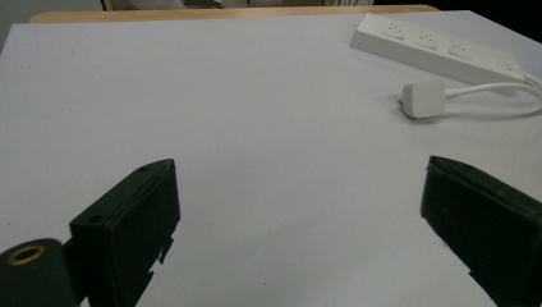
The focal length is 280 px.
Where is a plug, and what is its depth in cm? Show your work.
Position in the image: (423, 94)
Opposite edges: (403, 103), (444, 96)
Size in the image = √((444 - 403)² + (103 - 96)²) = 42 px
True size ≈ 4.0 cm
Depth = focal length · true size / size in the image = 280 · 4.0 / 42 = 26.7 cm
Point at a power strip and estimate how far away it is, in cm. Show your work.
Position in the image: (465, 60)
Opposite edges: (357, 30), (523, 77)
Size in the image = √((523 - 357)² + (77 - 30)²) = 173 px
True size ≈ 20.8 cm
Depth = focal length · true size / size in the image = 280 · 20.8 / 173 = 33.7 cm
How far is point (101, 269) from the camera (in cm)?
6.1
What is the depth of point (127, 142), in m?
0.21
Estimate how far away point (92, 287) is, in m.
0.06
